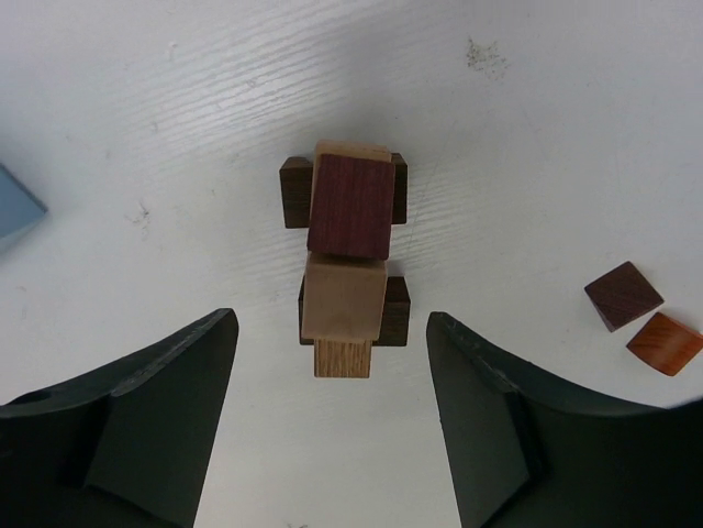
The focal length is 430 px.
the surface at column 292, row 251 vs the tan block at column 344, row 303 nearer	the tan block at column 344, row 303
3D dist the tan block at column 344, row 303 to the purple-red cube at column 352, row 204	3.7 centimetres
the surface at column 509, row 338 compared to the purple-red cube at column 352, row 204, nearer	the purple-red cube at column 352, row 204
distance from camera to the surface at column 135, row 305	26.2 centimetres
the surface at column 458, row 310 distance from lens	26.3 centimetres
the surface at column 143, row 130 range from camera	22.0 centimetres
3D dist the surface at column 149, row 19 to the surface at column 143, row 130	5.2 centimetres
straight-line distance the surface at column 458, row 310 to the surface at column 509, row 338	4.0 centimetres
